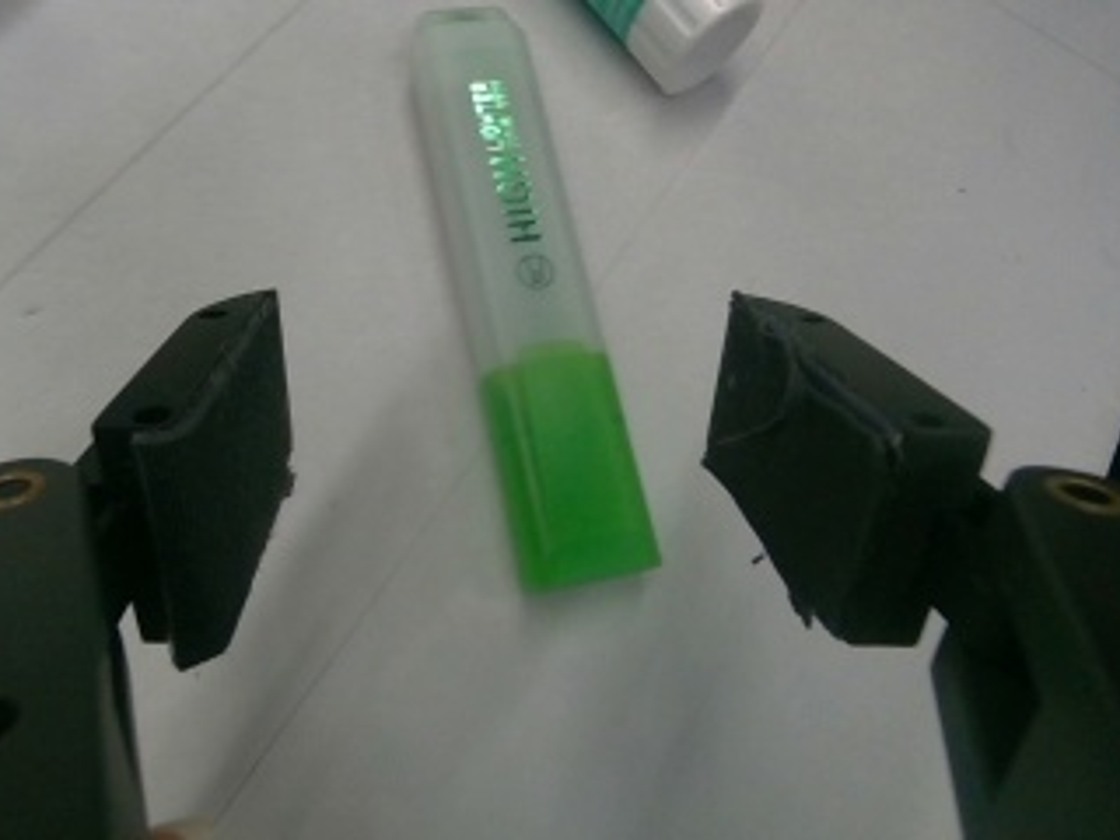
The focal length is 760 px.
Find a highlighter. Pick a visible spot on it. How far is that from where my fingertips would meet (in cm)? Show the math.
Where the fingertips would meet: pixel (484, 387), depth ≈ 10.8 cm
Highlighter: pixel (551, 404), depth ≈ 13.2 cm
Forward = object depth − fingertip depth = 13.2 − 10.8 = 2.4 cm
Right of the fingertips ≈ 1.3 cm
Down from the fingertips ≈ 0.2 cm
Straight-line distance = √(forward² + right² + down²) = √(2.4² + 1.3² + 0.2²) = 2.7 cm
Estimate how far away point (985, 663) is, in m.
0.069
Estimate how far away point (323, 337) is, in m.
0.147
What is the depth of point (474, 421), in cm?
14.5
